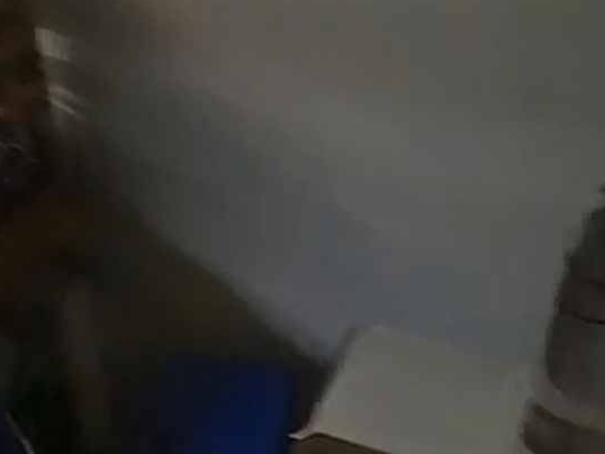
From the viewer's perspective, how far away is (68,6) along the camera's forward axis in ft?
4.67

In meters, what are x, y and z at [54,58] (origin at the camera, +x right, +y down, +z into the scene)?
(-0.454, -0.308, 1.481)

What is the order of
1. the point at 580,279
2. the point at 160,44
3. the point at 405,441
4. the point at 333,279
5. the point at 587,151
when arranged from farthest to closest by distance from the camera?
the point at 333,279 > the point at 160,44 > the point at 587,151 > the point at 405,441 > the point at 580,279

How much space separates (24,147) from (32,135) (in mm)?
27

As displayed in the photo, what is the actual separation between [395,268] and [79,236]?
0.61 meters

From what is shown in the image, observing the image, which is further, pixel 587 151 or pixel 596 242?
pixel 587 151

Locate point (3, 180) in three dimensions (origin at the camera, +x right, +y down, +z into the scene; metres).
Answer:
(-0.538, -0.084, 1.460)

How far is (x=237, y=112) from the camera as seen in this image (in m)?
1.44

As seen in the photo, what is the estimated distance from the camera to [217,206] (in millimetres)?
1641

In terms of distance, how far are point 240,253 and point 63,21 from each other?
568mm

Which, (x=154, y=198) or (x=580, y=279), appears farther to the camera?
(x=154, y=198)

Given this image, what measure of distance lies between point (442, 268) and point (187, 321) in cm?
56.0

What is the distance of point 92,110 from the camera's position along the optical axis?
60.53 inches

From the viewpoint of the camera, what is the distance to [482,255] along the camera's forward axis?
1.39m

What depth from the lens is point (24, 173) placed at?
4.874ft

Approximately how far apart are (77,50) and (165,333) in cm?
58.8

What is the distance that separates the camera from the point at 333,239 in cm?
153.1

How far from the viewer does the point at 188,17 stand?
131.7cm

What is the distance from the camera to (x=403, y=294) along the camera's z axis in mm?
1499

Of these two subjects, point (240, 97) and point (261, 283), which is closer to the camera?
point (240, 97)

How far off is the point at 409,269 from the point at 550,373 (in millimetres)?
737

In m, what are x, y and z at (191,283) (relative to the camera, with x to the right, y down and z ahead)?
(-0.228, 0.117, 1.652)

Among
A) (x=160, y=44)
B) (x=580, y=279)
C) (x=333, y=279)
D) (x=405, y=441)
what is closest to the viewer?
(x=580, y=279)
